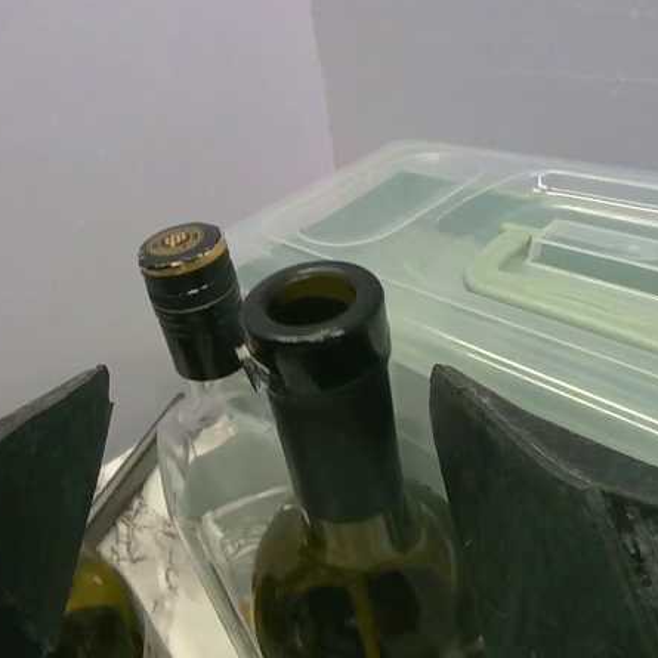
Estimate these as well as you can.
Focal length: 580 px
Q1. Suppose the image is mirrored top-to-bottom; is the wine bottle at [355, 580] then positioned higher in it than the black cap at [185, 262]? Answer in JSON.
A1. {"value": "yes"}

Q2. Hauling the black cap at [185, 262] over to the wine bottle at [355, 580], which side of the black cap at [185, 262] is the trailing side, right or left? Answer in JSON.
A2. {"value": "left"}

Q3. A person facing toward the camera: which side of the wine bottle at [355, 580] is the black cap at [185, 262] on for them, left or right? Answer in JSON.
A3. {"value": "right"}

